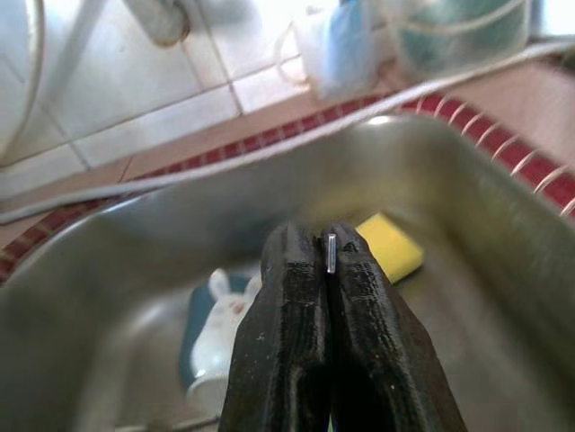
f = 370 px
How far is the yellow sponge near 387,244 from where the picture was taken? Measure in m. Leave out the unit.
0.358
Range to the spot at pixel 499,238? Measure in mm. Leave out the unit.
241
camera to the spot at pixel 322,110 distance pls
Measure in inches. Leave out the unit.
13.4
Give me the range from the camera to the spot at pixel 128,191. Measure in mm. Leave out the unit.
345
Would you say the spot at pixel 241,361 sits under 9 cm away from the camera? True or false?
true
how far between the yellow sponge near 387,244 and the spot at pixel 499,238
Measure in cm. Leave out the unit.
12.6
